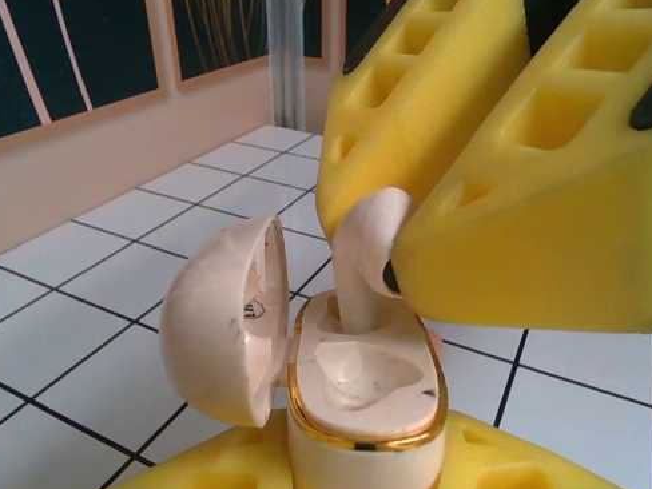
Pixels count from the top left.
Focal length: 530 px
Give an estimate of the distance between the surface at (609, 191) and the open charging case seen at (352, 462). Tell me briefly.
It's about 4 centimeters.

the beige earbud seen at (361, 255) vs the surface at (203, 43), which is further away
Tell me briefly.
The surface at (203, 43) sits farther back.

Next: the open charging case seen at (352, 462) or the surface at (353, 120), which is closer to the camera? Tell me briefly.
That would be the open charging case seen at (352, 462).

